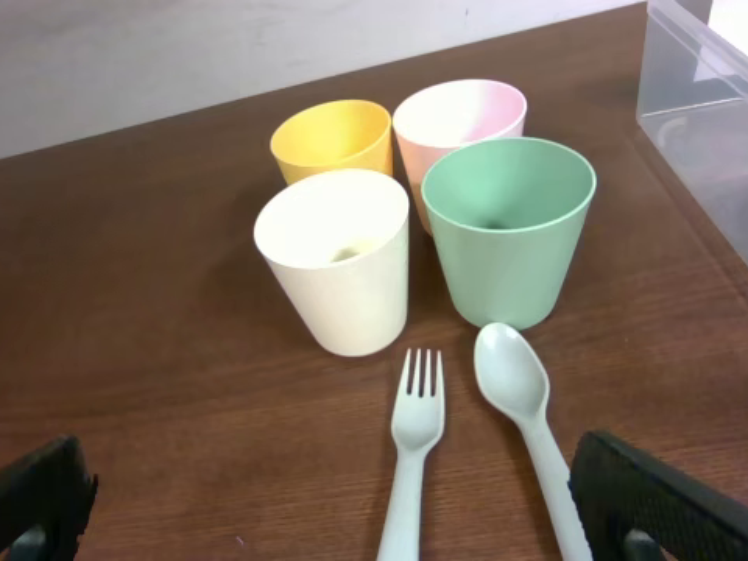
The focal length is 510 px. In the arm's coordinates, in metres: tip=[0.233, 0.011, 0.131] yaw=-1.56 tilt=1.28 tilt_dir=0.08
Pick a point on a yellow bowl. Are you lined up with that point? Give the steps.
Yellow bowl: at (332, 137)
Going straight down, the gripper lands: below the image
Gap right in the image ~ -0.020 m
Gap up in the image ~ 0.274 m
Image right, in the arm's axes = (cos(yaw), sin(yaw)) = (cos(-1.56), sin(-1.56)) = (0.011, -1.000)
Image up, in the arm's axes = (-sin(yaw), cos(yaw)) = (1.000, 0.011)
Move = gap right * image right + gap up * image up = -0.020 * (0.011, -1.000) + 0.274 * (1.000, 0.011) = (0.274, 0.023) m
Goal = tip + move = (0.233, 0.011) + (0.274, 0.023) = (0.507, 0.034) m
Length of the move = sqrt(0.274**2 + 0.023**2) = 0.275 m
Lined up (within 0.02 m)? 0.275 >= 0.02, so no
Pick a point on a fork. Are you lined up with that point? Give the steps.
Fork: at (419, 405)
Going straight down, the gripper lands: below the image
Gap right in the image ~ 0.013 m
Gap up in the image ~ 0.096 m
Image right, in the arm's axes = (cos(yaw), sin(yaw)) = (cos(-1.56), sin(-1.56)) = (0.011, -1.000)
Image up, in the arm's axes = (-sin(yaw), cos(yaw)) = (1.000, 0.011)
Move = gap right * image right + gap up * image up = 0.013 * (0.011, -1.000) + 0.096 * (1.000, 0.011) = (0.096, -0.012) m
Goal = tip + move = (0.233, 0.011) + (0.096, -0.012) = (0.329, -0.001) m
Length of the move = sqrt(0.096**2 + (-0.012)**2) = 0.097 m
Lined up (within 0.02 m)? 0.097 >= 0.02, so no
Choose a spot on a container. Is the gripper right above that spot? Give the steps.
Container: at (734, 108)
Going straight down, the gripper lands: below the image
Gap right in the image ~ 0.194 m
Gap up in the image ~ 0.201 m
Image right, in the arm's axes = (cos(yaw), sin(yaw)) = (cos(-1.56), sin(-1.56)) = (0.011, -1.000)
Image up, in the arm's axes = (-sin(yaw), cos(yaw)) = (1.000, 0.011)
Move = gap right * image right + gap up * image up = 0.194 * (0.011, -1.000) + 0.201 * (1.000, 0.011) = (0.203, -0.192) m
Goal = tip + move = (0.233, 0.011) + (0.203, -0.192) = (0.436, -0.181) m
Length of the move = sqrt(0.203**2 + (-0.192)**2) = 0.279 m
Lined up (within 0.02 m)? 0.279 >= 0.02, so no
